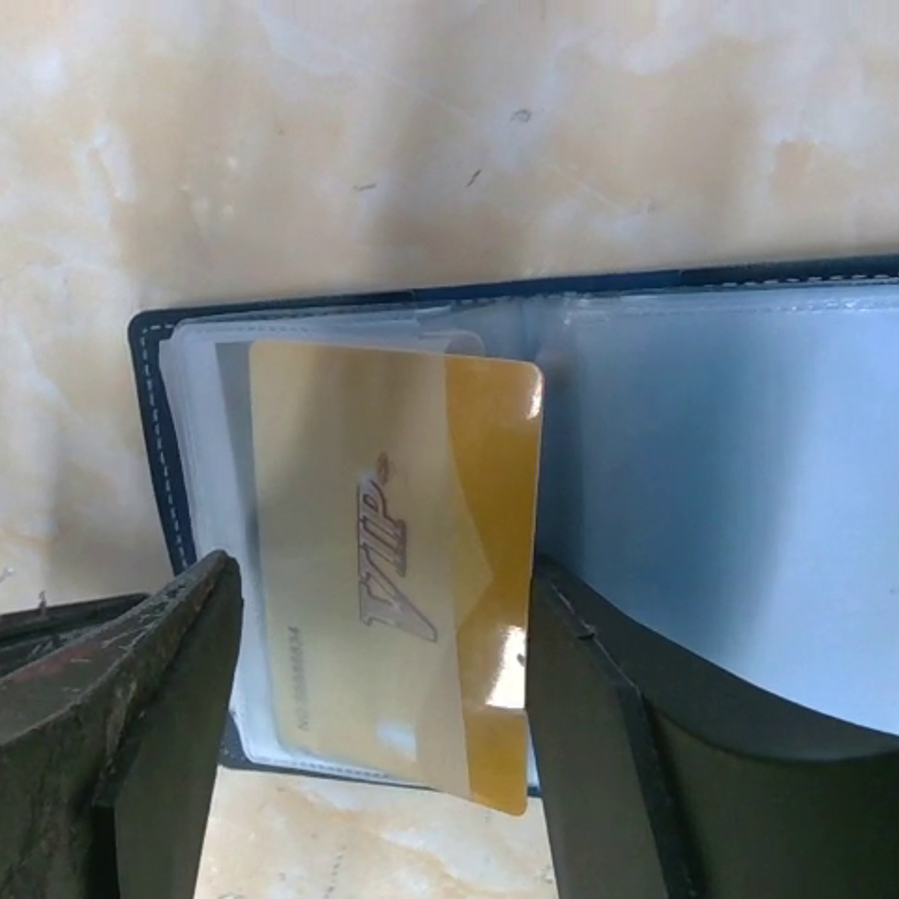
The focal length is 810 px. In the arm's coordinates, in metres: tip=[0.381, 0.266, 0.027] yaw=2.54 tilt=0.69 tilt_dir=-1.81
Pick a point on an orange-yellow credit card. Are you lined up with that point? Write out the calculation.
Orange-yellow credit card: at (394, 429)
Spot straight below the gripper: (381, 566)
Error right in the picture ≈ 0.004 m
Error up in the picture ≈ 0.027 m
Picture right, in the arm's axes = (cos(yaw), sin(yaw)) = (cos(2.54), sin(2.54)) = (-0.824, 0.566)
Picture up, in the arm's axes = (-sin(yaw), cos(yaw)) = (-0.566, -0.824)
Move = error right · picture right + error up · picture up = 0.004 · (-0.824, 0.566) + 0.027 · (-0.566, -0.824) = (-0.019, -0.020) m
New position = tip + move = (0.381, 0.266) + (-0.019, -0.020) = (0.362, 0.246) m
Length of the move = √((-0.019)² + (-0.020)²) = 0.028 m
Lined up (within 0.02 m)? 0.028 ≥ 0.02, so no
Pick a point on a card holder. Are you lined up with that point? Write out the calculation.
Card holder: at (830, 542)
Spot straight below the gripper: (381, 566)
Error right in the picture ≈ 0.075 m
Error up in the picture ≈ 0.010 m
Picture right, in the arm's axes = (cos(yaw), sin(yaw)) = (cos(2.54), sin(2.54)) = (-0.824, 0.566)
Picture up, in the arm's axes = (-sin(yaw), cos(yaw)) = (-0.566, -0.824)
Move = error right · picture right + error up · picture up = 0.075 · (-0.824, 0.566) + 0.010 · (-0.566, -0.824) = (-0.067, 0.034) m
New position = tip + move = (0.381, 0.266) + (-0.067, 0.034) = (0.314, 0.300) m
Length of the move = √((-0.067)² + 0.034²) = 0.075 m
Lined up (within 0.02 m)? 0.075 ≥ 0.02, so no
